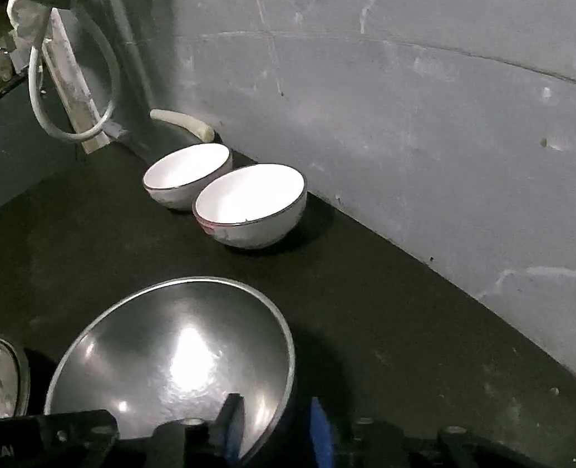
Prompt: what is distance between the spot at [35, 175] and the spot at [2, 121]
[m] Answer in JSON.
Response: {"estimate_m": 0.213}

Prompt: Estimate the true distance between the spot at [455, 405] and the spot at [300, 196]. [m] Answer in JSON.
Response: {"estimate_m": 0.178}

Prompt: Is the spot at [18, 152] less than 2 m from the camera? Answer in JSON.
Response: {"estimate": true}

Prompt: What is the depth value of the spot at [35, 175]? [m] Answer in JSON.
Response: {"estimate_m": 1.115}

Prompt: What's the depth of the spot at [455, 405] in this frame? [m] Answer in JSON.
Response: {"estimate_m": 0.187}

Prompt: Please report the distance between the lens and the spot at [2, 121]. [m] Answer in JSON.
Response: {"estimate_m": 0.980}

Prompt: For this image, determine the depth of the spot at [300, 196]. [m] Answer in JSON.
Response: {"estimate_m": 0.301}

Prompt: Please compare the spot at [403, 235] and the spot at [268, 142] and say which is nearer to the camera. Answer in JSON.
Response: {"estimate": "spot at [403, 235]"}

